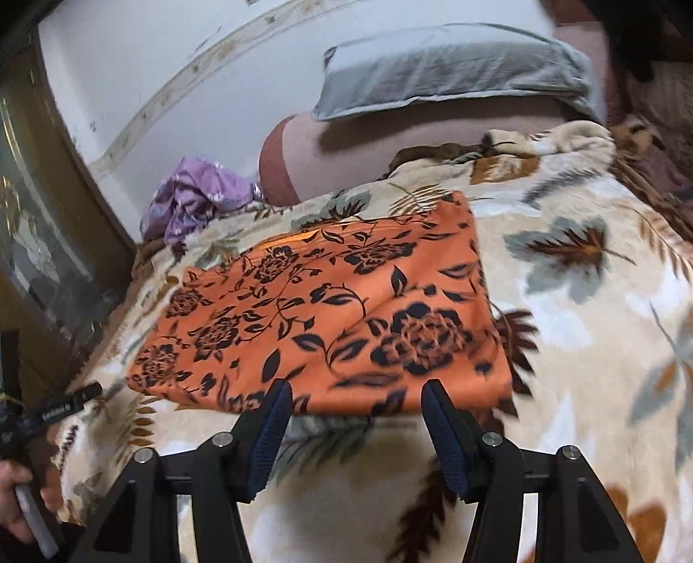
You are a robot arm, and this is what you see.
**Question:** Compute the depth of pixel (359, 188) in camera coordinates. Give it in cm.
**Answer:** That's 51.8 cm.

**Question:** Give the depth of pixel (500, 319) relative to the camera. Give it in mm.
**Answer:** Its depth is about 220 mm.

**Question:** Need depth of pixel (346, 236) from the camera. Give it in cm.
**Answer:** Close to 36.8 cm.

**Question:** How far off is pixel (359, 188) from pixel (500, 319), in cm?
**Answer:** About 37.9 cm apart.

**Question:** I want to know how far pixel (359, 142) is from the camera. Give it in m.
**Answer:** 0.533 m, roughly.

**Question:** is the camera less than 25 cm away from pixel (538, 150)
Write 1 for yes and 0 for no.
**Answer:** 0

